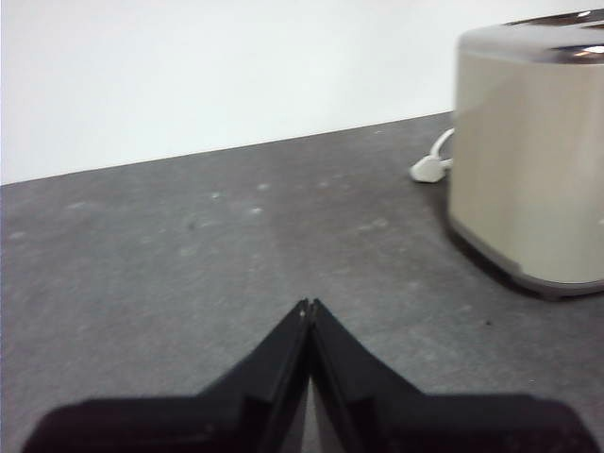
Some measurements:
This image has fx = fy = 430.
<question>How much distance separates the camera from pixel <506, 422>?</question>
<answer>Roughly 5.3 centimeters.</answer>
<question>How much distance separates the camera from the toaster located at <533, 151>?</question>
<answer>Roughly 27.6 centimeters.</answer>
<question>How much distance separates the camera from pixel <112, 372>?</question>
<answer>Roughly 30.1 centimeters.</answer>
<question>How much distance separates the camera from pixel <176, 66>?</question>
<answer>Roughly 65.3 centimeters.</answer>
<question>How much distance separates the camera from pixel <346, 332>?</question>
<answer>Roughly 10.3 centimeters.</answer>
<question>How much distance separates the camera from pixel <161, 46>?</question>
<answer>Roughly 63.6 centimeters.</answer>
